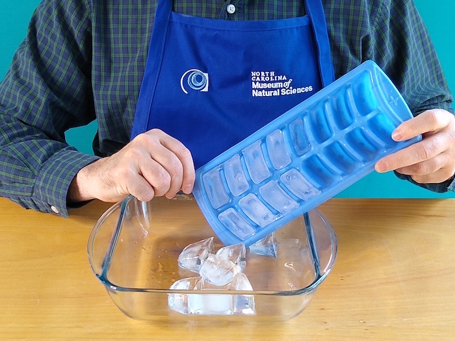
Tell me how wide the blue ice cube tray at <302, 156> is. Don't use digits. Ten centimetres.
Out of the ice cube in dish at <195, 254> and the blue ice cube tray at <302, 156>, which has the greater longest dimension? The blue ice cube tray.
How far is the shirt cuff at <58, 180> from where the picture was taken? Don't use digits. Ninety-eight centimetres.
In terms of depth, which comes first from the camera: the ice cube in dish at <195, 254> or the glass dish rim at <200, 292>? The glass dish rim.
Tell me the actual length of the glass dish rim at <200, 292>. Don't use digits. Twenty-six centimetres.
